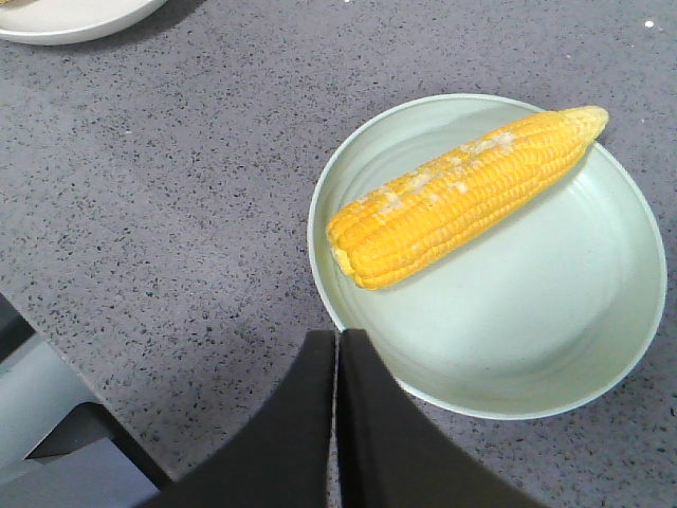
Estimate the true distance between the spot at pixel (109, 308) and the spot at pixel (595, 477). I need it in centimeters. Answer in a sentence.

The direct distance between the spot at pixel (109, 308) and the spot at pixel (595, 477) works out to 26.0 centimeters.

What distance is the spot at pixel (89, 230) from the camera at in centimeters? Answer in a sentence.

The distance between the camera and the spot at pixel (89, 230) comes out to 30.4 centimeters.

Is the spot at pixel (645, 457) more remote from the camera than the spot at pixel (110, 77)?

Nope.

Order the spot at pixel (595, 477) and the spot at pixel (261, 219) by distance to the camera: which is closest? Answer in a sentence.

Of the spot at pixel (595, 477) and the spot at pixel (261, 219), the camera is closer to the spot at pixel (595, 477).

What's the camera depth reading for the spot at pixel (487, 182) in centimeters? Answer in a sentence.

From the viewpoint of this photo, the spot at pixel (487, 182) is 27.4 centimeters away.

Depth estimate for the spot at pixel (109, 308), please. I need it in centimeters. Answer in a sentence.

The camera is separated from the spot at pixel (109, 308) by 28.4 centimeters.

